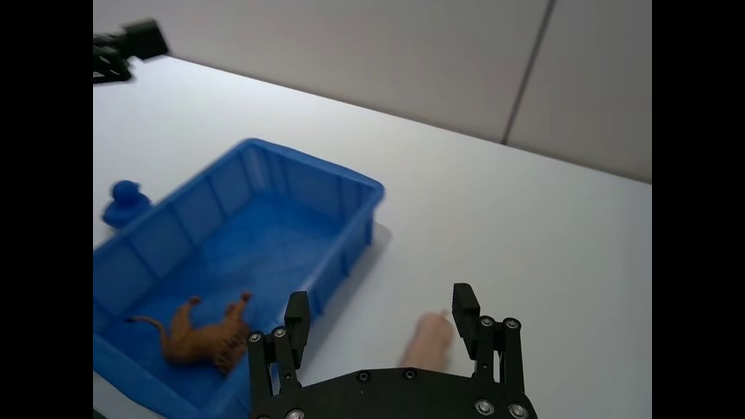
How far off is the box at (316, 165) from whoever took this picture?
Looks like 0.360 m.
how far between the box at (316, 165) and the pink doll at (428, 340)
Straight line: 0.204 m.
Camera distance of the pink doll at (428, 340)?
0.256 m from the camera.
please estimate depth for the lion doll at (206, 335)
Roughly 0.271 m from the viewpoint.
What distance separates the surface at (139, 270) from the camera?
Approximately 0.312 m.
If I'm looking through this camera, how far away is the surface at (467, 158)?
That's 0.484 m.
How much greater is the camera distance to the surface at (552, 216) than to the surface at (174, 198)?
0.084 m behind.
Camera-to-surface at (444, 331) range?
Roughly 0.264 m.
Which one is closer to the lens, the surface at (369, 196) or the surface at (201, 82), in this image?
The surface at (369, 196) is closest.
